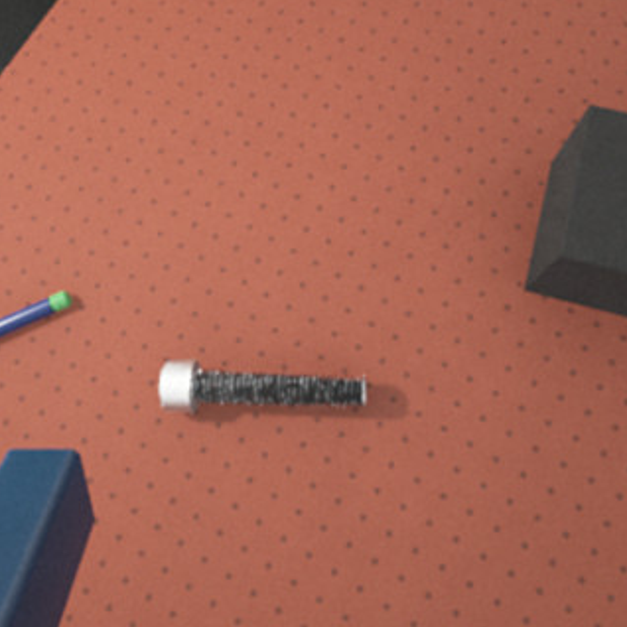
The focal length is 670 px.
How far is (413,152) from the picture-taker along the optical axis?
354mm

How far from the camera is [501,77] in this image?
35.9cm

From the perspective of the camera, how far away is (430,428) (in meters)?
0.327

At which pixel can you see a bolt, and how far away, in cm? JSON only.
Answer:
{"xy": [233, 389], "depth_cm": 31.8}

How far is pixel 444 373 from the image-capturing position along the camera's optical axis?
0.331 metres

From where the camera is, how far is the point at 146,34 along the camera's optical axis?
1.246 feet

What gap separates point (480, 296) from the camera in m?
0.337

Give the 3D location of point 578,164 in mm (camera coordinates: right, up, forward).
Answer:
(112, 64, 281)

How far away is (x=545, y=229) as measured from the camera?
1.043 ft

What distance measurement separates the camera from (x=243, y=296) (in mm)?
346
